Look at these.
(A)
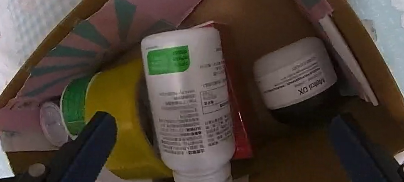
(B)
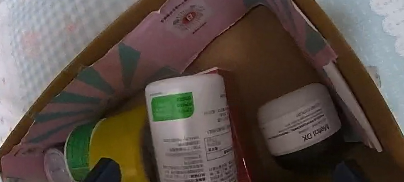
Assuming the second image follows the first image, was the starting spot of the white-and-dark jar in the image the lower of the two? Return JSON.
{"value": "no"}
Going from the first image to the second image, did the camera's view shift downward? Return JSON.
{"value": "no"}
